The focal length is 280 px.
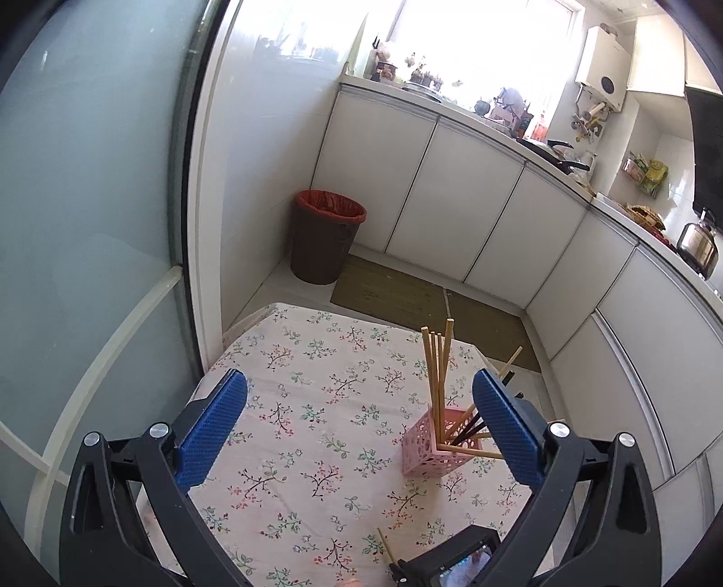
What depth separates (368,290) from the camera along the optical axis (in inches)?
45.11

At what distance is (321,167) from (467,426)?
1065 mm

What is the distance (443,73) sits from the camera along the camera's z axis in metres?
1.19

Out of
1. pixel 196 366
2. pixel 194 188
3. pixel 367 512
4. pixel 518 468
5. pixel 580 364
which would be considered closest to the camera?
pixel 518 468

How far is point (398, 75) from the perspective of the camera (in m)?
1.22

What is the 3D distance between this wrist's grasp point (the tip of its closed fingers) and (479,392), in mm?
56

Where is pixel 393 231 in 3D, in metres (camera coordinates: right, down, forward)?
(0.140, -0.279, 1.188)

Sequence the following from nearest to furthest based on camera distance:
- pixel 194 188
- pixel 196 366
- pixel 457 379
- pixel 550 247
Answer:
pixel 194 188 → pixel 196 366 → pixel 457 379 → pixel 550 247

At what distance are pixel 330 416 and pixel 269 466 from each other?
12.4cm

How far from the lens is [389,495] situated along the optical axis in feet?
1.04

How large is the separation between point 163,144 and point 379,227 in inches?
41.65

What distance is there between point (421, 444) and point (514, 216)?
1071 millimetres

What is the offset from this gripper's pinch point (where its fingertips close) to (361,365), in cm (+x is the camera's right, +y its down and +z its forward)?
(0.0, 9.1, 35.7)

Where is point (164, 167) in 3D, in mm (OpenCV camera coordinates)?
(-182, -118, 190)

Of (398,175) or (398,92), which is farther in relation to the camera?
(398,175)

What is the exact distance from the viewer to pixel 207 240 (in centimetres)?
29.4

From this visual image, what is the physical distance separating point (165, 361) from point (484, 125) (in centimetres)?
117.6

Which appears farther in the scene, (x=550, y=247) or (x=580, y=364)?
(x=550, y=247)

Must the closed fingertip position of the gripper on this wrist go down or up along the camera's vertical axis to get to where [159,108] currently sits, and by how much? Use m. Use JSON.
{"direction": "up", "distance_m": 0.189}

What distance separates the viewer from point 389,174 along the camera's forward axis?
1.04 meters

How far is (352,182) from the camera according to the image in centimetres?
108.6

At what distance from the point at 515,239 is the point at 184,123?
4.140ft

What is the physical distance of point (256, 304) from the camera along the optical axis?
2.927 ft

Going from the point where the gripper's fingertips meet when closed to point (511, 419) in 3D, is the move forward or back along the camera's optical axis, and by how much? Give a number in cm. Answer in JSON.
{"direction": "back", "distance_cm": 5.5}

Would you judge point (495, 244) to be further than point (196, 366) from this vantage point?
Yes

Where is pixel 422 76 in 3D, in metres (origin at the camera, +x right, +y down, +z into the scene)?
(0.347, -1.259, 1.206)

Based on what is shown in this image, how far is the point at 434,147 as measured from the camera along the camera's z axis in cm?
95.1
